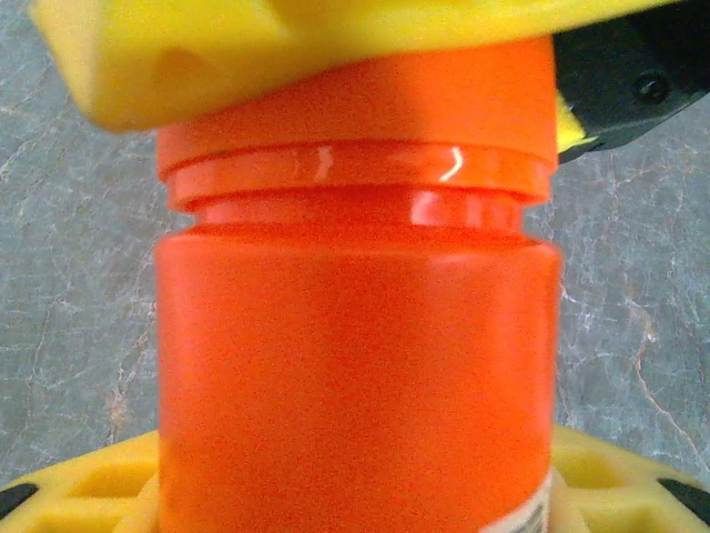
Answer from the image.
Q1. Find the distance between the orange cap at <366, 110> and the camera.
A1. about 4.6cm

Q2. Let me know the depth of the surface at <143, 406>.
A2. about 26.1cm

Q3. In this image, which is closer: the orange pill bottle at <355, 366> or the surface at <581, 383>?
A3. the orange pill bottle at <355, 366>

